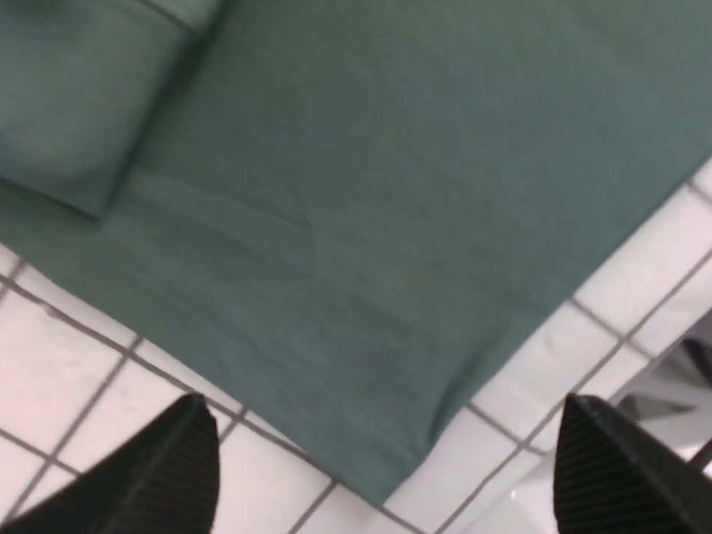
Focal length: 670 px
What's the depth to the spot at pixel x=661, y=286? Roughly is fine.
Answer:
It's about 0.22 m away.
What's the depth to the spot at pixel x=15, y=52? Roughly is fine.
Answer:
It's about 0.17 m away.
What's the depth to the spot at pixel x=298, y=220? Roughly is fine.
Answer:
It's about 0.20 m away.
